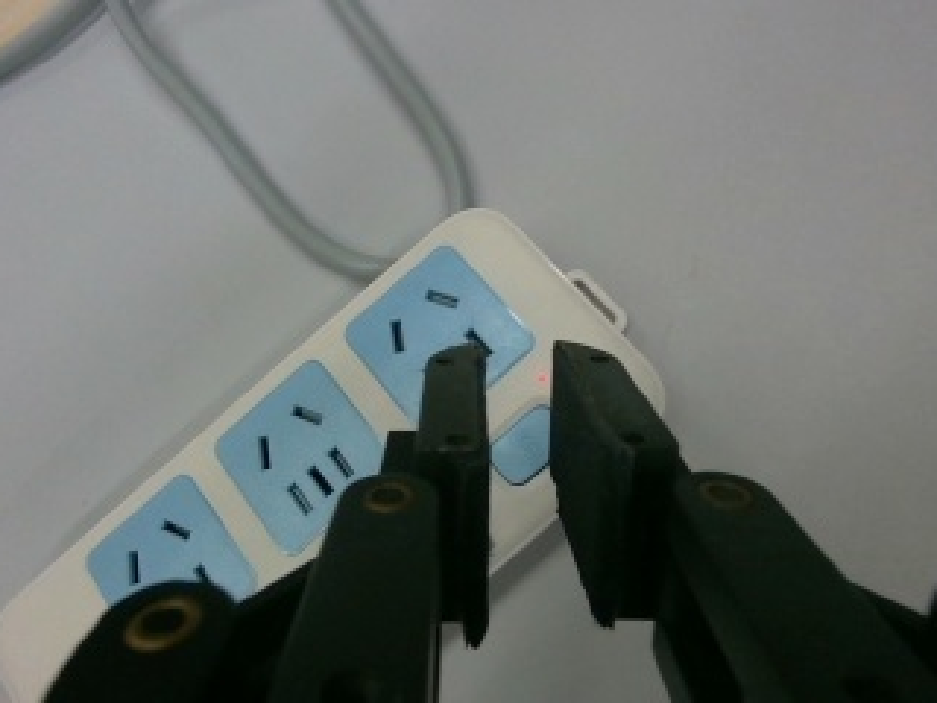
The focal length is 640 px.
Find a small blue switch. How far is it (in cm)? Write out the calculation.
Location: (519, 446)
Edge pixels: (521, 420), (521, 484)
Apparent span = 484 - 420 = 64 px
Actual span: about 1.4 cm
Depth = focal length * actual span / apparent span = 640 * 1.4 / 64 = 14.0 cm
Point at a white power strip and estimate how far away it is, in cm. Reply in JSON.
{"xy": [329, 452], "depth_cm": 14.8}
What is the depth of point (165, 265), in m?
0.202
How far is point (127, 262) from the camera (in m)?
0.204
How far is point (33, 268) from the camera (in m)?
0.211
